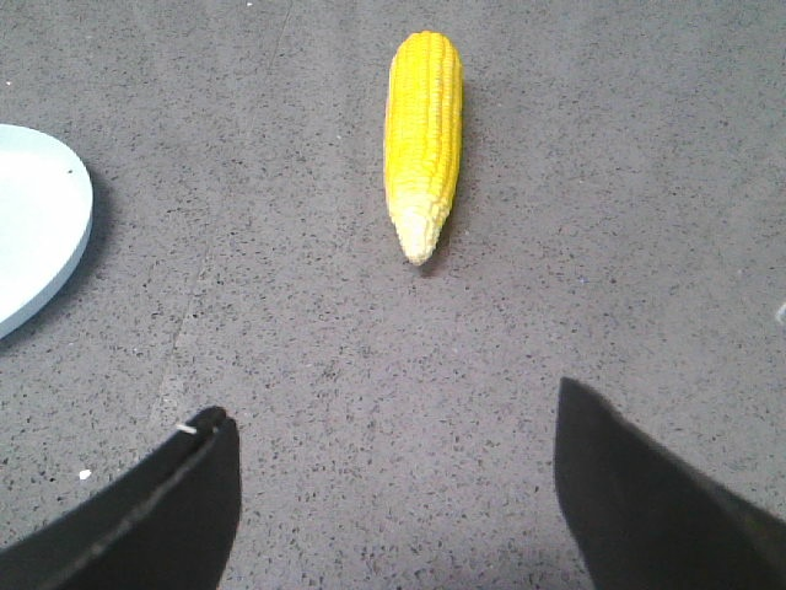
Would the jaws have to travel up or down in the wrist-cam image to be aimed directly at the corn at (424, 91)?
up

Along the direction of approach, how far does the corn lie ahead of the tips?
29 centimeters

If I wanted my jaws lined up with the whole round plate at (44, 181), how far would I slide sideways?
left by 22 centimeters

What's the remaining forward stroke to the whole round plate?
28 centimeters

